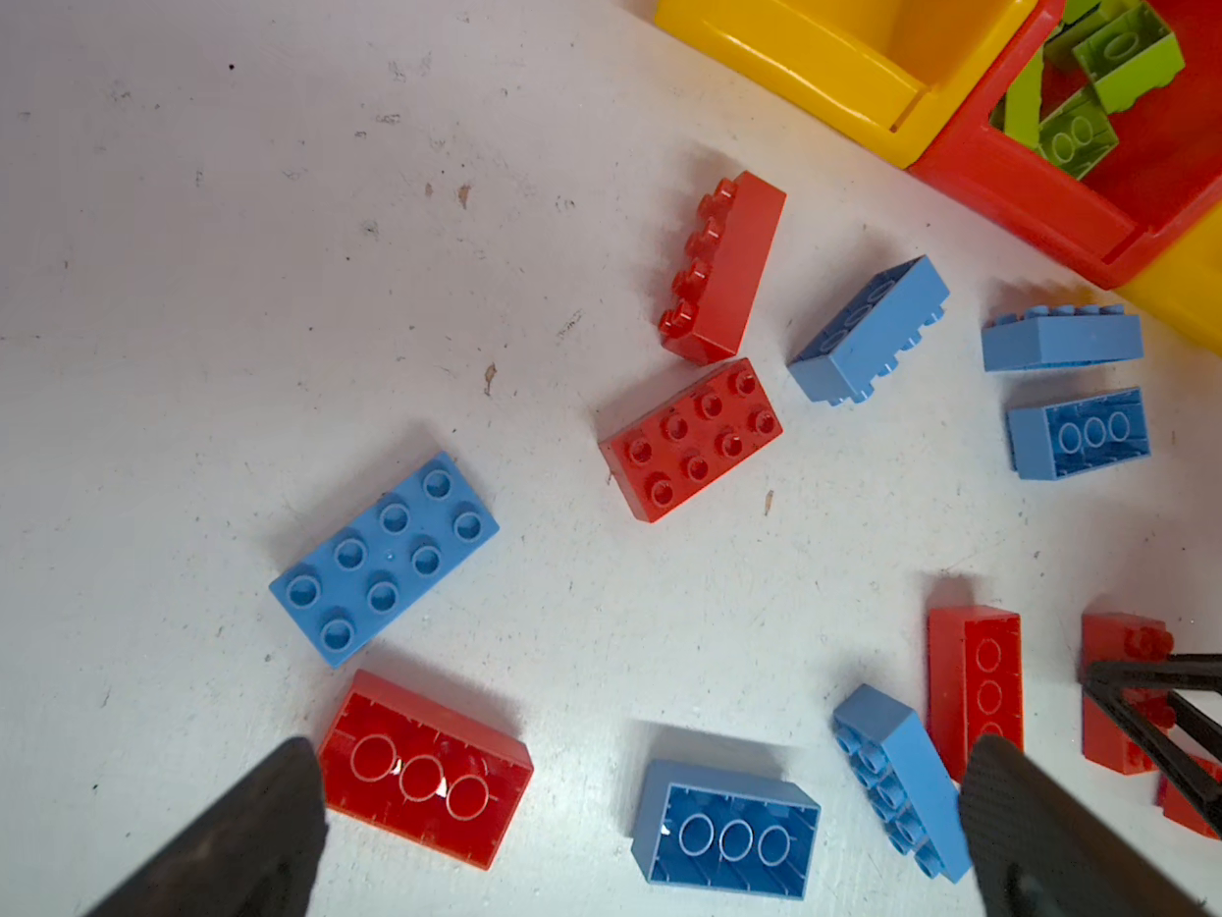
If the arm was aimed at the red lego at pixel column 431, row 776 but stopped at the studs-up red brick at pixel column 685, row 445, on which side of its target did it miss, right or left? right
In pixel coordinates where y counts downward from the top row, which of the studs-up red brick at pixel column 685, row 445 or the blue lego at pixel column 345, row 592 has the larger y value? the blue lego
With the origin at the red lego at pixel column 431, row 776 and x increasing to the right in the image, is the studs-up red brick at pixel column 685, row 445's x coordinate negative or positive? positive
